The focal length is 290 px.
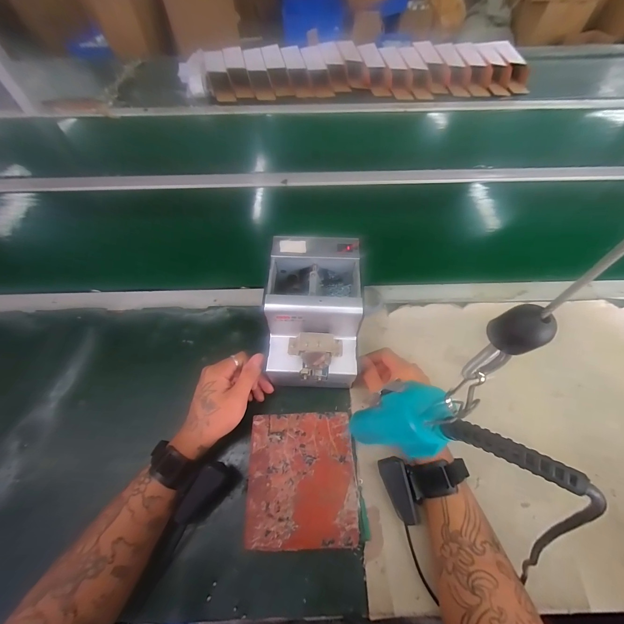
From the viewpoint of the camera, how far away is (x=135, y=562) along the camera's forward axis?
314mm

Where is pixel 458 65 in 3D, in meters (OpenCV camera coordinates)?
(0.453, -0.765, 0.884)

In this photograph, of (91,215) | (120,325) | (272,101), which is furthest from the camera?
(272,101)

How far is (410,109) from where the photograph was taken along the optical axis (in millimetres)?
854

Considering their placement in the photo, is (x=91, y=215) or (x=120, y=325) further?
(x=91, y=215)

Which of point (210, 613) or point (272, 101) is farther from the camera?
point (272, 101)

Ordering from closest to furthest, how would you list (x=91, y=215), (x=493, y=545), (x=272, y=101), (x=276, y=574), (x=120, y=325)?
(x=493, y=545) → (x=276, y=574) → (x=120, y=325) → (x=91, y=215) → (x=272, y=101)

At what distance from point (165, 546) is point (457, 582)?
325mm

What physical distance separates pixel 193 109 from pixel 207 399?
34.83 inches

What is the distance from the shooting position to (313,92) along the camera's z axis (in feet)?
2.983

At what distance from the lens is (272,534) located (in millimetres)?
323

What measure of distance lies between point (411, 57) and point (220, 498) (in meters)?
1.262

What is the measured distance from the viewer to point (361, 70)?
2.969 feet

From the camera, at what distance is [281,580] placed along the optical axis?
33.3 cm

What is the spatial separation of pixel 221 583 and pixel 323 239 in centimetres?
43.7

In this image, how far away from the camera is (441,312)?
50.1 centimetres

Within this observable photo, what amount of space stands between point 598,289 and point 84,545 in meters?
0.837

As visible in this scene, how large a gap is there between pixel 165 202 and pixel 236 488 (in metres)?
0.791

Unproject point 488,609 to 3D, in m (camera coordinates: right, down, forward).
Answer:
(0.168, 0.283, 0.271)

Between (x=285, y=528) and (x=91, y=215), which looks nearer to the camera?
(x=285, y=528)

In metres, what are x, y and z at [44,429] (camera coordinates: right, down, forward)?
(-0.374, 0.164, 0.398)

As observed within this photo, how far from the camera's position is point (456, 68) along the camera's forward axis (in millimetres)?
881

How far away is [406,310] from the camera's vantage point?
0.504 meters
